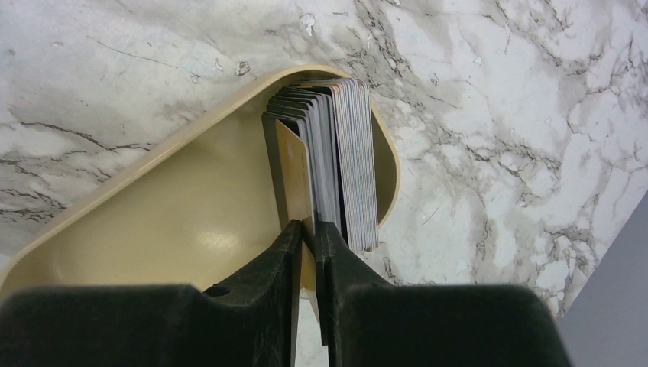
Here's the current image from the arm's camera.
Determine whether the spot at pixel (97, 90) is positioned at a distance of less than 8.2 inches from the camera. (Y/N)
Y
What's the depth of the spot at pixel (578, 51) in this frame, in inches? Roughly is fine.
11 inches
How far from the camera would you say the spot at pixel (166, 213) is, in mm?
183 millimetres
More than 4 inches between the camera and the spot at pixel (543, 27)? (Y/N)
Y
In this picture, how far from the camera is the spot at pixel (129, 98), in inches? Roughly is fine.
6 inches
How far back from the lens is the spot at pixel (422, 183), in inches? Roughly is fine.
10 inches
